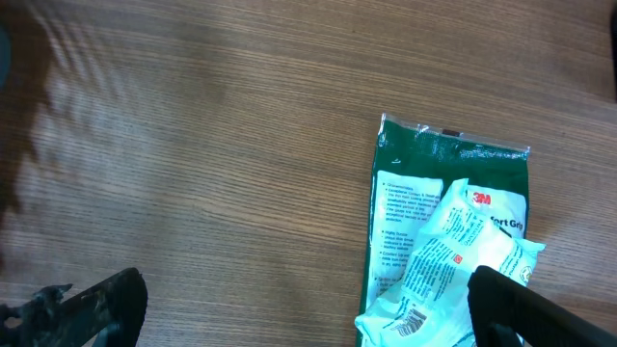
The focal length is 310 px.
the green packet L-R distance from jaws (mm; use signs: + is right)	96
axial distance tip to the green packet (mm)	160
